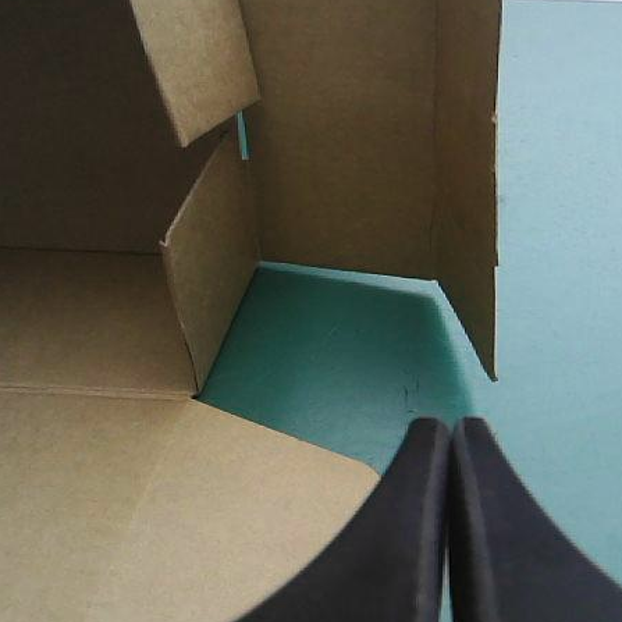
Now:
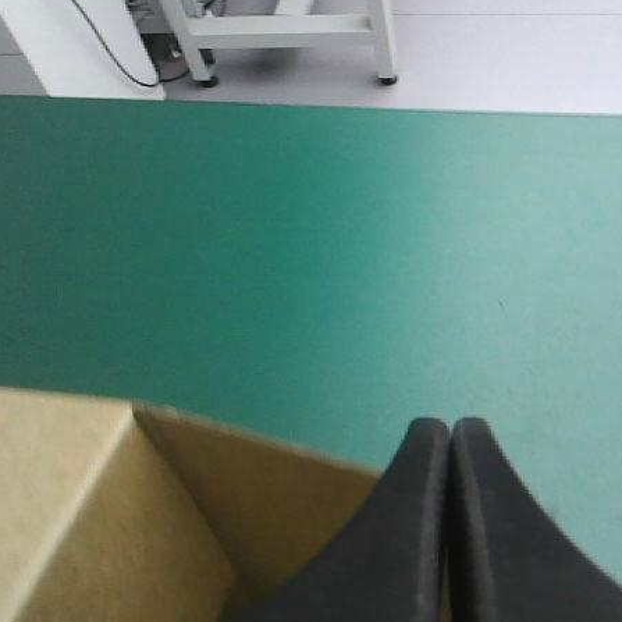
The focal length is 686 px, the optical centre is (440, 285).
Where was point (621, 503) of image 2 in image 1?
[561, 198]
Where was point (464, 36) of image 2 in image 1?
hidden
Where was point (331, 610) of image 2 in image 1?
on the gripper
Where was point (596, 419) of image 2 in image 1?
[539, 155]
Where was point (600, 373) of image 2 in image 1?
[543, 132]
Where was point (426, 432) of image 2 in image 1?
on the gripper
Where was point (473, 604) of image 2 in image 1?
on the gripper
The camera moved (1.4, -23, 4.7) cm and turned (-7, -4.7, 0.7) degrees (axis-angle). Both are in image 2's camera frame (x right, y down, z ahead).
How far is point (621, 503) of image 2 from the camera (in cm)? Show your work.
Match in image 1: (561, 198)
Lens distortion: small
Without the rotation = (561, 198) rotated by (7, 4.7, -0.7) degrees = (622, 107)
Disparity in y = 107 - 503 = -396 px
Pixels from centre = 107 - 285 = -178 px
Depth = (focal length · move down - pixels from centre · move ahead) / disparity = (686 · (-23) - (-178) · 4.7) / (-396) = (-15778 - (-836.6)) / (-396) = -14941.4 / (-396) = 37.7 cm
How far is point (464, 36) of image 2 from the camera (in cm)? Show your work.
Match in image 1: hidden, so can't triangulate
Depth by eye ≈ 168.6 cm
